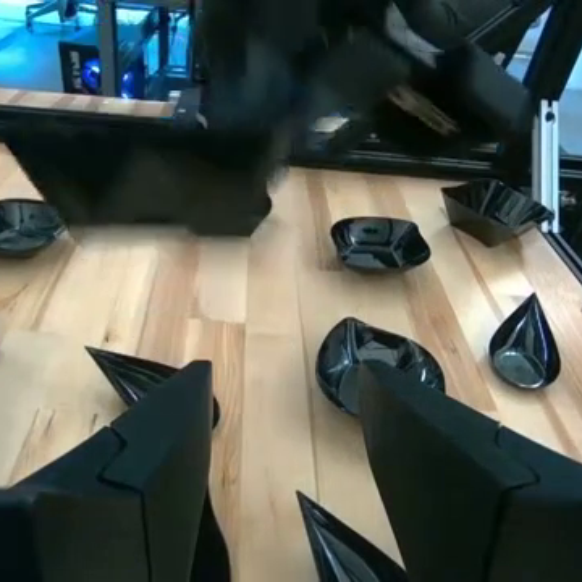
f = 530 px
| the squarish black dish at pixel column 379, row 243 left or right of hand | right |
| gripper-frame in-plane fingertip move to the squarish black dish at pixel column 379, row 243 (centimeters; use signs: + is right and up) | 11, -6 |
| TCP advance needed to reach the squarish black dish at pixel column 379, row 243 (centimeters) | 37 |
